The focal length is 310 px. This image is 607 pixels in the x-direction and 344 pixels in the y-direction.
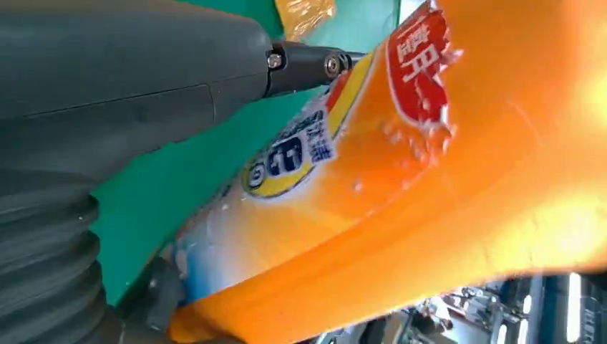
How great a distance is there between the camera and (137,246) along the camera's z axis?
29.7cm

